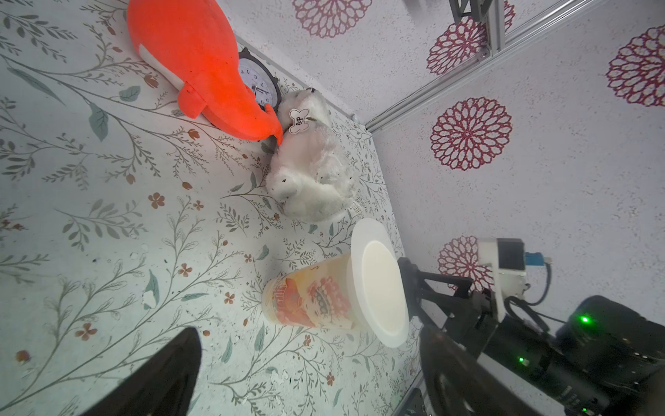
* **the plush dog overall length:** 20.6 centimeters
* **the plush dog depth estimate:** 32.5 centimeters
* **width of the plush dog:** 11.4 centimeters
